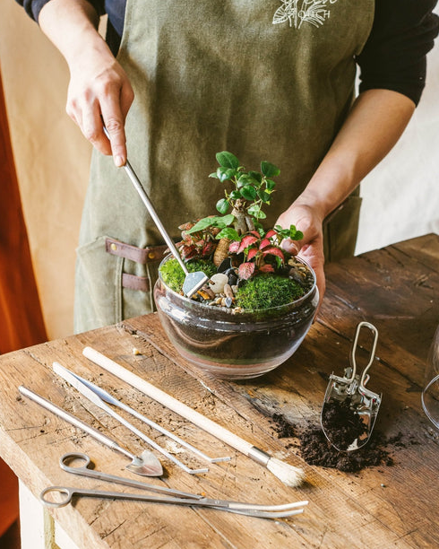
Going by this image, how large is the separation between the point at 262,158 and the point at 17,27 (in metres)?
0.85

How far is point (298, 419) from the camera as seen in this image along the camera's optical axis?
780 millimetres

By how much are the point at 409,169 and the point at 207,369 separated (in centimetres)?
124

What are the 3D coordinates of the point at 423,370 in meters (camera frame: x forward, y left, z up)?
(0.90, -0.30, -0.14)

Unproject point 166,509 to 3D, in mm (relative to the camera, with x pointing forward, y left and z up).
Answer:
(625, 55, -241)

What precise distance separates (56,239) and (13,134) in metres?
0.34

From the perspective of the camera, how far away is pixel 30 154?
5.57 feet

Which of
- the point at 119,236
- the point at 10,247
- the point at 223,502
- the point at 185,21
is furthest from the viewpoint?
the point at 10,247

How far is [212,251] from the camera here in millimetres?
814

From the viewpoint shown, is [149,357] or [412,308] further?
[412,308]

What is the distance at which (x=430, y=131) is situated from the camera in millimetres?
1730

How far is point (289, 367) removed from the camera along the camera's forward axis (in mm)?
881

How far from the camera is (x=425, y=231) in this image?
5.97ft

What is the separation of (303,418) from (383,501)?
0.49ft

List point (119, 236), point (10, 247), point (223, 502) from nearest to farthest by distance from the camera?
point (223, 502) < point (119, 236) < point (10, 247)

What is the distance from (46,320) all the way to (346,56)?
4.08 ft

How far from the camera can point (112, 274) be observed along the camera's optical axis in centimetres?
121

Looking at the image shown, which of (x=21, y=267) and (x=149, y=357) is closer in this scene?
(x=149, y=357)

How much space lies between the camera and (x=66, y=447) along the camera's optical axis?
68 cm

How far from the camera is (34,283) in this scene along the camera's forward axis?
155 cm

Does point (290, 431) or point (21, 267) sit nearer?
point (290, 431)

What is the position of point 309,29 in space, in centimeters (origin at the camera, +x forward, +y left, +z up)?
(104, -16, 42)

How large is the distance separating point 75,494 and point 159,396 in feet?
0.59
